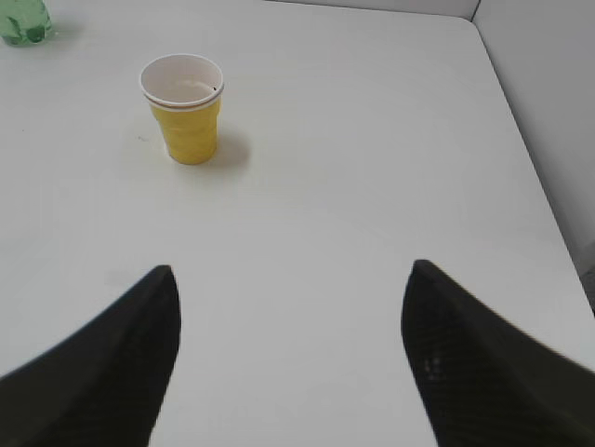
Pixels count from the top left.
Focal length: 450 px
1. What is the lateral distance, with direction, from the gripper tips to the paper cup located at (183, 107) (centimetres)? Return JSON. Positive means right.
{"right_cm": -8.6}
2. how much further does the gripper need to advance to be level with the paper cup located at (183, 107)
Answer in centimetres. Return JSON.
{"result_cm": 27.5}
